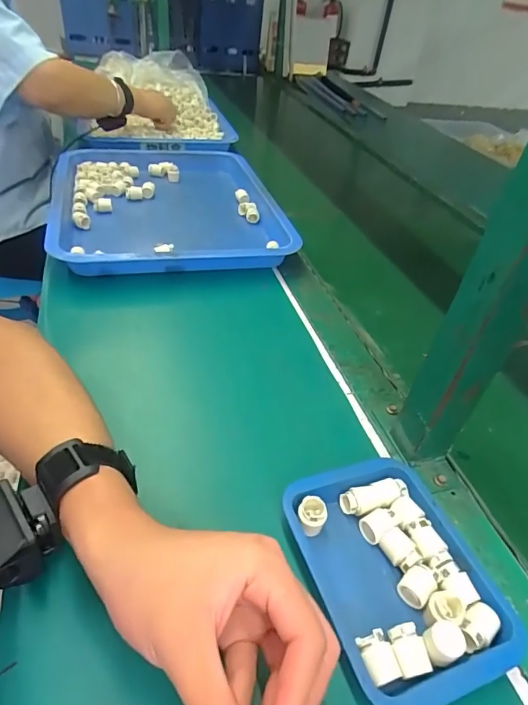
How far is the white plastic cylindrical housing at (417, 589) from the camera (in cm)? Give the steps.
Edge pixels: (430, 569), (405, 603)
True size ~ 2.9 cm
Apparent size = sqrt((430 - 405)**2 + (603 - 569)**2) = 42 px
Focal length ~ 450 px
Depth = focal length * true size / apparent size = 450 * 2.9 / 42 = 31.1 cm
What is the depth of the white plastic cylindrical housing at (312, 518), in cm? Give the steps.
Edge pixels: (312, 495), (312, 537)
True size ~ 3.2 cm
Apparent size = 537 - 495 = 42 px
Depth = focal length * true size / apparent size = 450 * 3.2 / 42 = 34.3 cm
